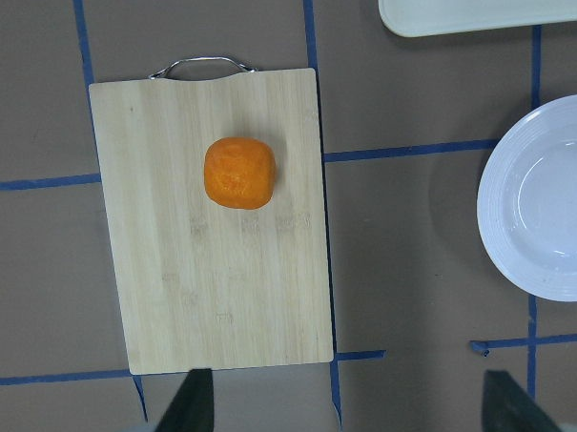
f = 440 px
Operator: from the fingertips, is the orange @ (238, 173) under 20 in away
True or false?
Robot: True
